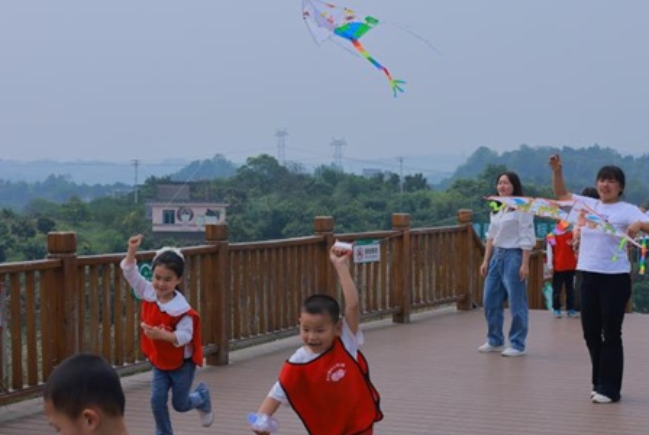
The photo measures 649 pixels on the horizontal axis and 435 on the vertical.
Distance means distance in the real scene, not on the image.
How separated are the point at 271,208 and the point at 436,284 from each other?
5668mm

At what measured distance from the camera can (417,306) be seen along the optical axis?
14.9 m

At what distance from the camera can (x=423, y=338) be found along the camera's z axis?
13192 mm

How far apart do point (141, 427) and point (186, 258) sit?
2304 millimetres

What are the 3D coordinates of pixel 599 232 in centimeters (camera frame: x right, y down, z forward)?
(192, 11, 870)

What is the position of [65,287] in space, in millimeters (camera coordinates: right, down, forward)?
(-1860, 506, 9076)

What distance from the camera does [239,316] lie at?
11480mm

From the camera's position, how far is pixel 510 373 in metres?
10.8

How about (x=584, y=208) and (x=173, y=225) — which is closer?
(x=584, y=208)

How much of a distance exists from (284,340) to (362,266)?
1.51 meters

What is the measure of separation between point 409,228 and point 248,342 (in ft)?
11.5

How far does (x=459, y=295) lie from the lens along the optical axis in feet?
52.3

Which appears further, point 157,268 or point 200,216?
point 200,216

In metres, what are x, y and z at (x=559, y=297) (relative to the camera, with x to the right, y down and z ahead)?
(2.92, 1.00, 15.49)

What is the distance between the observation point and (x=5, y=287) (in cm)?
862

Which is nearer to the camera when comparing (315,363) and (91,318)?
(315,363)

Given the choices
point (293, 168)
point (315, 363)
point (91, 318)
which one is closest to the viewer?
point (315, 363)

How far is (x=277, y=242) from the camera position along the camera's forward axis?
11844 millimetres

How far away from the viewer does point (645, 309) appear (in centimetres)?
2514

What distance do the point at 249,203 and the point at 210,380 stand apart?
471 inches

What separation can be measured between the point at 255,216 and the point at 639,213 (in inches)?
481

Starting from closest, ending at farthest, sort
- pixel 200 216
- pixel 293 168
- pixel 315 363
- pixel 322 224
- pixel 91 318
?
1. pixel 315 363
2. pixel 91 318
3. pixel 322 224
4. pixel 200 216
5. pixel 293 168

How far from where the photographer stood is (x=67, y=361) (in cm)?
338
